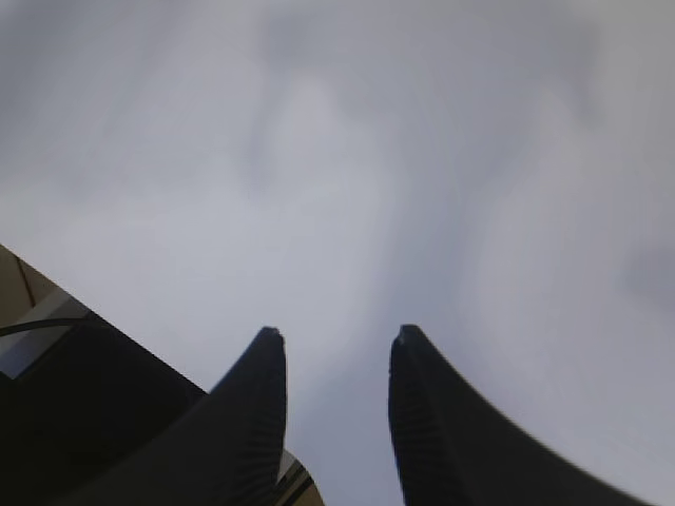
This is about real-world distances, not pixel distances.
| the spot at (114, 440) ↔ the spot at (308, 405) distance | 14 in. |
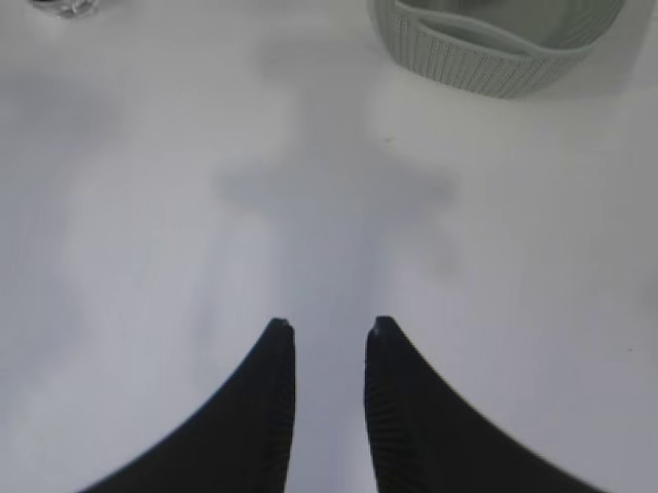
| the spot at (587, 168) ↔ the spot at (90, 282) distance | 15 in. |
